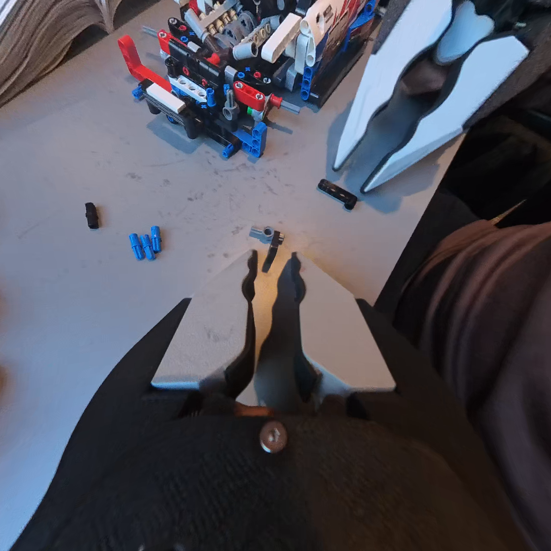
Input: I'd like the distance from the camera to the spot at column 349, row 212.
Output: 17.5 cm
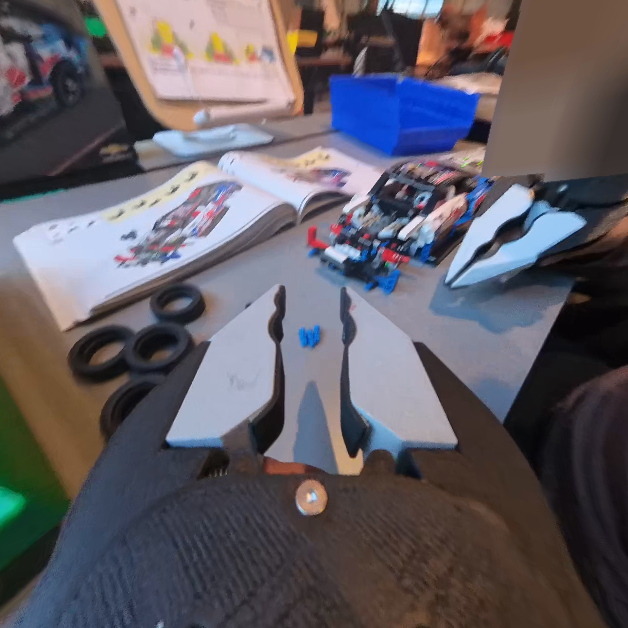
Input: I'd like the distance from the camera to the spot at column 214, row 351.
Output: 8.9 cm
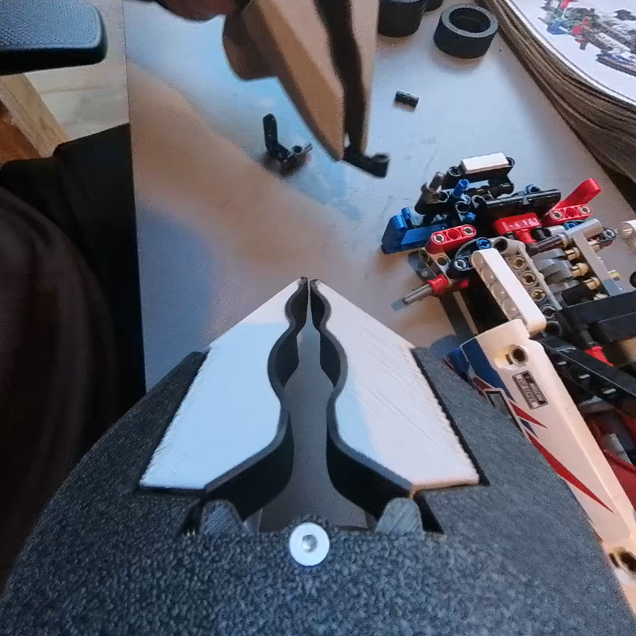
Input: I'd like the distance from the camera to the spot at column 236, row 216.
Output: 19.7 cm
